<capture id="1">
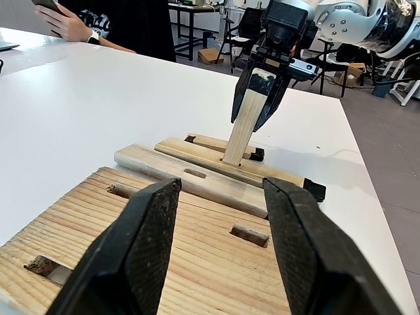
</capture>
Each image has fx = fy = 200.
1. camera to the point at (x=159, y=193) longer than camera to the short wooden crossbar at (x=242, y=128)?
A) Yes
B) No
B
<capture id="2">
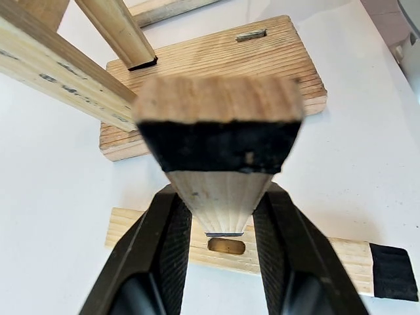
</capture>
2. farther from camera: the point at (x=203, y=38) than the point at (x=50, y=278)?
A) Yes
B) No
A
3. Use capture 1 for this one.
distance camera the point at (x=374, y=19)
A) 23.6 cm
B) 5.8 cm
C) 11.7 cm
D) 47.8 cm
A
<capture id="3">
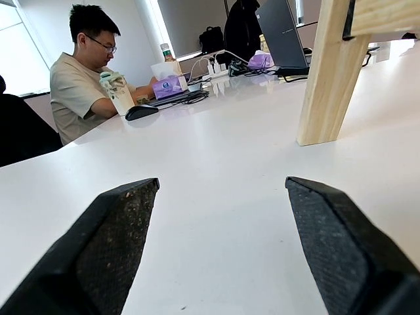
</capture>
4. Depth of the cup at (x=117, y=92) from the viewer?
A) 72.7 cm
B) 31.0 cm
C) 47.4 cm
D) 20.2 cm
A
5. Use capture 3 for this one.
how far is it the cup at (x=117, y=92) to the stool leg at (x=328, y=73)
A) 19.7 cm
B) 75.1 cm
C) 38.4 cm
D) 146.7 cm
B
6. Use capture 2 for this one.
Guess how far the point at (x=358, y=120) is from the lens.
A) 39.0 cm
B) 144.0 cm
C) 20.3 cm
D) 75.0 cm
C
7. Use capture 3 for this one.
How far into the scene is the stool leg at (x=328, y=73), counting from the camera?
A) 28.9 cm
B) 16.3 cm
B
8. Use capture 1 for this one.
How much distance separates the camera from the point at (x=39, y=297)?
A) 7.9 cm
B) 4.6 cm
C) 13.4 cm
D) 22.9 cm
C
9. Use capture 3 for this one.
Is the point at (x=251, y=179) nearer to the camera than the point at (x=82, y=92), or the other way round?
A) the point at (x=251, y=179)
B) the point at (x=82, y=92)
A
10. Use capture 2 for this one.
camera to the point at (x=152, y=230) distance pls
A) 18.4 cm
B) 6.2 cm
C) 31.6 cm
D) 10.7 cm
B
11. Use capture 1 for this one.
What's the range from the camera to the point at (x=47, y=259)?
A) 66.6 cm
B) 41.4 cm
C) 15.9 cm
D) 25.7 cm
C
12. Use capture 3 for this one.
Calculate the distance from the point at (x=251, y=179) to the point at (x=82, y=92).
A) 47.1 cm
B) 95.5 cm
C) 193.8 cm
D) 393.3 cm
B
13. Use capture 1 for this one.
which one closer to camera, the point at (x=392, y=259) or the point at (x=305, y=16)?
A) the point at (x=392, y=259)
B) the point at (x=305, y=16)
B
